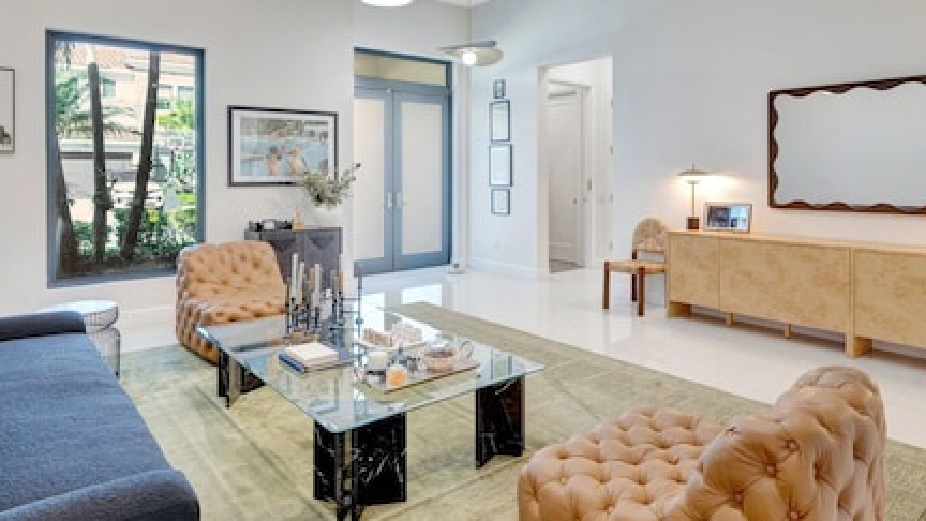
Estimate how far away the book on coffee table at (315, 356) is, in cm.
301.5
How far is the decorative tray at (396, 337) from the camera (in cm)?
323.7
